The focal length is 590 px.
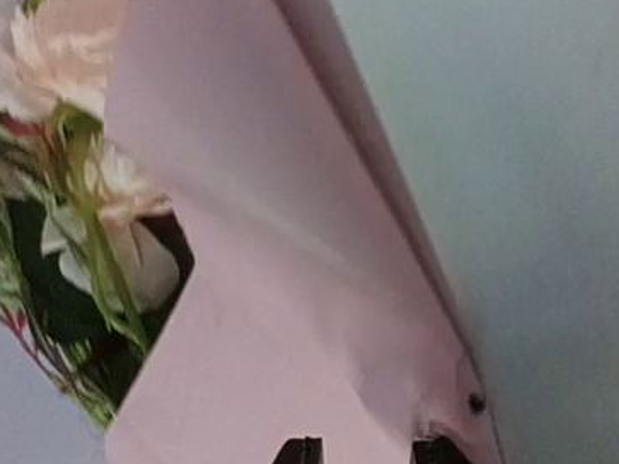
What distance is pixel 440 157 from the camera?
0.250 feet

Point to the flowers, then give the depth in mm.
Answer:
(36, 81), 159 mm

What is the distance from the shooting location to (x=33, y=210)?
183mm

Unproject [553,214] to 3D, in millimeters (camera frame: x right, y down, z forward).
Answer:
(26, -2, 59)

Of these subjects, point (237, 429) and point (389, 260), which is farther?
point (237, 429)

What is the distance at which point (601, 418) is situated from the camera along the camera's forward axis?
0.200ft

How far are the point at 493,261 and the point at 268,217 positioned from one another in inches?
2.57

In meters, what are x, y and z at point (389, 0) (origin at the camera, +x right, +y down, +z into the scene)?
(0.011, -0.032, 0.076)

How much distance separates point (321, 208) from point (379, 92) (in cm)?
3.6

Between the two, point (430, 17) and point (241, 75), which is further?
point (241, 75)

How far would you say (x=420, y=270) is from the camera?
101 mm

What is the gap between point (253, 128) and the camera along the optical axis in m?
0.13

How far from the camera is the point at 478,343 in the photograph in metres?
0.08

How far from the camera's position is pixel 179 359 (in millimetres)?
187

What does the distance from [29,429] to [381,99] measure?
0.75 m

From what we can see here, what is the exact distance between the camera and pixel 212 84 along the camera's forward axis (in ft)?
0.42

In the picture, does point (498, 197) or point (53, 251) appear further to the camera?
point (53, 251)

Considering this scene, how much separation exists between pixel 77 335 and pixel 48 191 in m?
0.05
